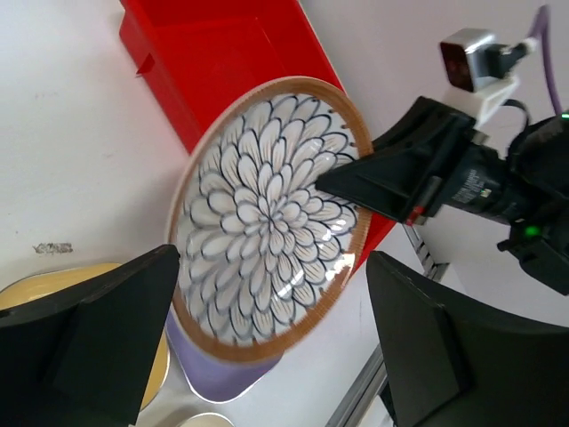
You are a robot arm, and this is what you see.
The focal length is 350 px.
[request] How far does the hand need to go straight ahead to be even with the plate at 271,227?
[reply] 8.8 centimeters more.
